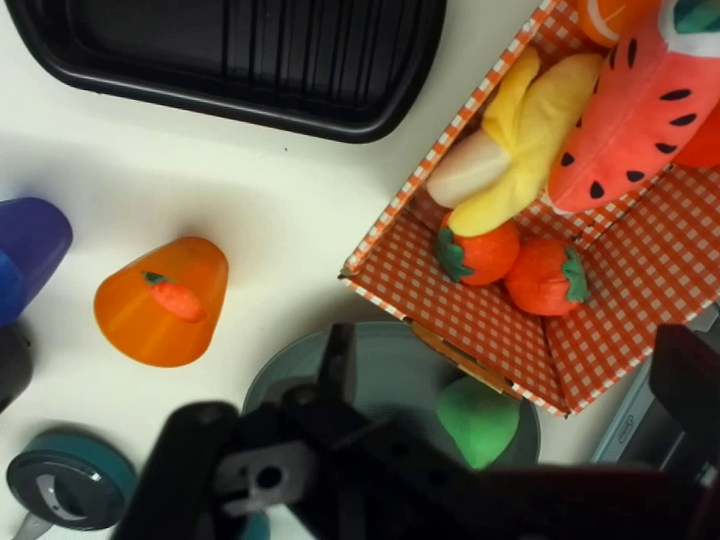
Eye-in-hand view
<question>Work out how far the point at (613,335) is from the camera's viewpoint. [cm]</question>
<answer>33.5cm</answer>
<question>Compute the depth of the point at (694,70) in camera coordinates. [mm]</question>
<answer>210mm</answer>
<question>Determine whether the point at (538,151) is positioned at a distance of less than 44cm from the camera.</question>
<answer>yes</answer>
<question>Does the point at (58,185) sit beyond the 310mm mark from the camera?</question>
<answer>yes</answer>
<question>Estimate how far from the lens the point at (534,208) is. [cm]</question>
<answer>37.2cm</answer>
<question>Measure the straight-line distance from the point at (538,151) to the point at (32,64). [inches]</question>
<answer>12.9in</answer>
